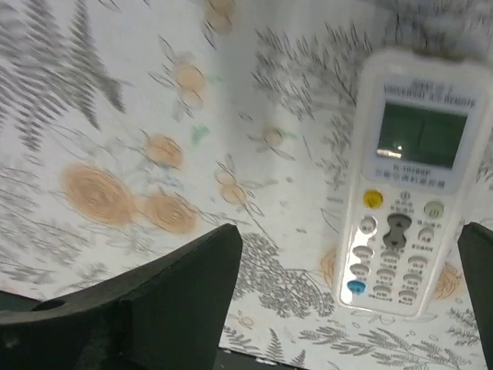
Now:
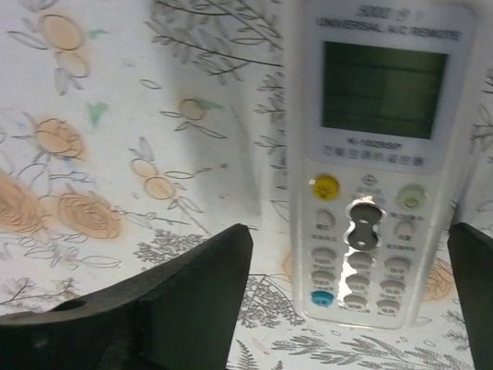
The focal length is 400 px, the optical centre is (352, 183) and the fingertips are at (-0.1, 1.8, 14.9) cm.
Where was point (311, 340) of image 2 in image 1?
[334, 330]
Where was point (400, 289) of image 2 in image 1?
[418, 281]
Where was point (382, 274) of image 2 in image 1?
[406, 269]
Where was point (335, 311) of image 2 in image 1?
[365, 299]
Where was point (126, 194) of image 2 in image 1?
[206, 197]
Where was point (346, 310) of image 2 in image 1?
[373, 298]
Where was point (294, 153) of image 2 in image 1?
[354, 174]
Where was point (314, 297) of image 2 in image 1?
[350, 285]
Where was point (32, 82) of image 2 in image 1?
[157, 110]
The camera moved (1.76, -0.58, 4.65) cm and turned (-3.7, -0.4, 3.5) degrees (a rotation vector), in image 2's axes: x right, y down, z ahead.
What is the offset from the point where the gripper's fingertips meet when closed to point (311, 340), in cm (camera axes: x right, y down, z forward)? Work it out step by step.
Same point in image 1: (334, 330)
Lens distortion: small
With the camera's turn undone = (334, 330) rotated by (3.7, 0.4, -3.5) degrees = (345, 302)
Disparity in y = 302 - 340 = -38 px
Pixels from centre = 302 - 183 = 119 px
Depth = (focal length × move down - pixels from centre × move ahead) / disparity = (400 × (-0.58) - 119 × 4.65) / (-38) = (-232 - 553.35) / (-38) = -785.35 / (-38) = 20.7 cm
Right of the camera = (x - centre x) × depth / focal length = (311 - 352) × 20.7 / 400 = -2.1 cm
Down from the camera = (y - centre y) × depth / focal length = (340 - 183) × 20.7 / 400 = 8.1 cm
From the fingertips = (right, down, depth) - fingertips = (-2.1, 8.1, 20.7) - (-0.1, 1.8, 14.9) = (-2.0, 6.3, 5.8) cm
Between the fingers? no
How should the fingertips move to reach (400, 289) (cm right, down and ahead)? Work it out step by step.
Same point in image 1: (418, 281)
Lens distortion: small
With the camera's turn undone = (418, 281) rotated by (3.7, 0.4, -3.5) degrees = (425, 250)
Disparity in y = 250 - 289 = -39 px
Pixels from centre = 250 - 183 = 67 px
Depth = (focal length × move down - pixels from centre × move ahead) / disparity = (400 × (-0.58) - 67 × 4.65) / (-39) = (-232 - 311.55) / (-39) = -543.55 / (-39) = 13.9 cm
Right of the camera = (x - centre x) × depth / focal length = (400 - 352) × 13.9 / 400 = 1.7 cm
Down from the camera = (y - centre y) × depth / focal length = (289 - 183) × 13.9 / 400 = 3.7 cm
From the fingertips = (right, down, depth) - fingertips = (1.7, 3.7, 13.9) - (-0.1, 1.8, 14.9) = (1.8, 1.9, -1.0) cm
Between the fingers? yes
